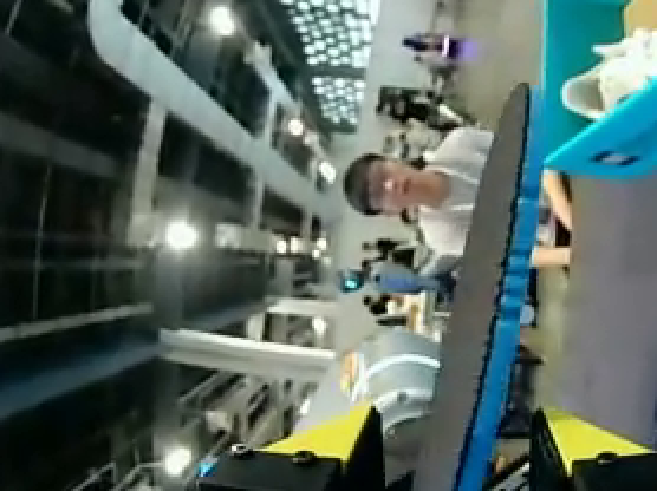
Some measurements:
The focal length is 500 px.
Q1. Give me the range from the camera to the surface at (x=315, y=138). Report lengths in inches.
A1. 307.2 inches

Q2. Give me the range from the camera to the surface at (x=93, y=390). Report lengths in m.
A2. 5.354 meters

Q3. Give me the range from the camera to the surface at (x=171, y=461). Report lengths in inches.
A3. 265.1 inches

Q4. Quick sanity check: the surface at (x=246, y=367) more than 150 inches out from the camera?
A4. yes

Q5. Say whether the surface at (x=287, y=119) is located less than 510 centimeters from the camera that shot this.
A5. no

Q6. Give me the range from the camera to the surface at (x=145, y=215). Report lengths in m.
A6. 6.243 meters

